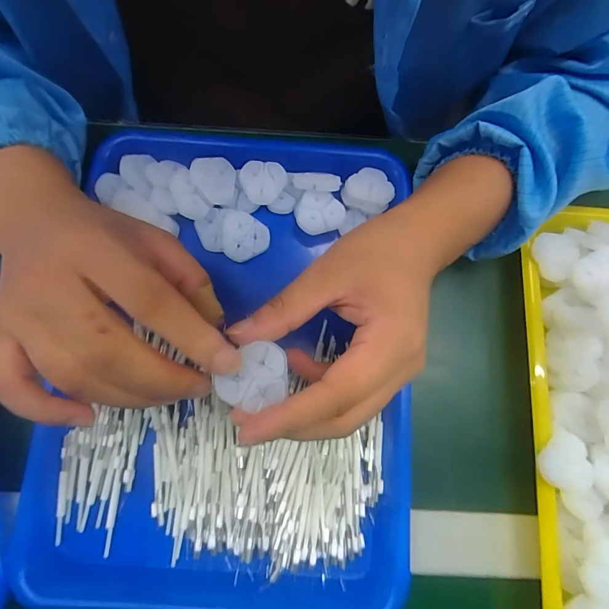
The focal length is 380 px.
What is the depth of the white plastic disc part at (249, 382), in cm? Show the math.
Edges: (212, 377), (288, 376)
Real size ≈ 3.8 cm
Size in pixels = √((288 − 212)² + (377 − 376)²) = 76 px
Depth = focal length × real size ÷ size in pixels = 380 × 3.8 ÷ 76 = 19.0 cm
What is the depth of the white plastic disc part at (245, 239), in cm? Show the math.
Edges: (241, 211), (241, 262)
Real size ≈ 4.0 cm
Size in pixels = 262 − 211 = 51 px
Depth = focal length × real size ÷ size in pixels = 380 × 4.0 ÷ 51 = 29.8 cm
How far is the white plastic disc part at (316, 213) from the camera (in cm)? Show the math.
Edges: (293, 213), (346, 213)
Real size ≈ 4.1 cm
Size in pixels = 346 − 293 = 53 px
Depth = focal length × real size ÷ size in pixels = 380 × 4.1 ÷ 53 = 29.4 cm
